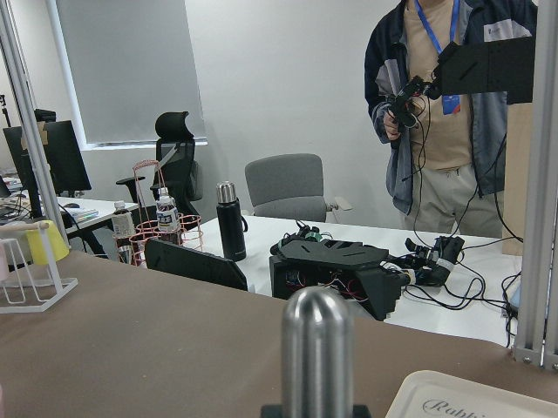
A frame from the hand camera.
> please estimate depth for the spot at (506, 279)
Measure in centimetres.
95.9 centimeters or so.
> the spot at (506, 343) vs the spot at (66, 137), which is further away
The spot at (66, 137) is more distant.
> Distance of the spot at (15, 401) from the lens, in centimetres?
It's roughly 58.0 centimeters from the lens.
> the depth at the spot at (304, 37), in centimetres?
255.1 centimeters.
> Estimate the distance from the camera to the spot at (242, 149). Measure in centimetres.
Close to 306.0 centimeters.
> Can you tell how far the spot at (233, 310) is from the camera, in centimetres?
The depth is 76.2 centimeters.
